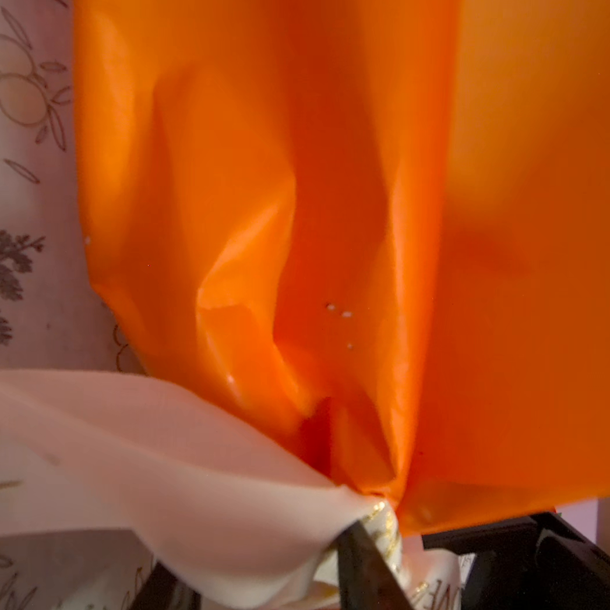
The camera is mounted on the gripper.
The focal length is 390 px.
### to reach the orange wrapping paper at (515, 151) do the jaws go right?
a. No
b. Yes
b. Yes

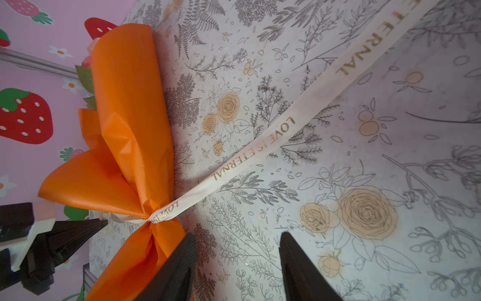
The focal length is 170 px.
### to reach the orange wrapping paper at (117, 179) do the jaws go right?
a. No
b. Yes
a. No

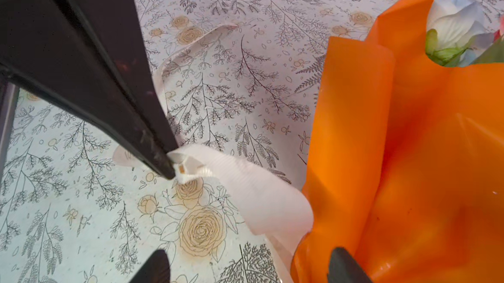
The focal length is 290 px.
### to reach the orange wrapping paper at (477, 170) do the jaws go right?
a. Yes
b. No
a. Yes

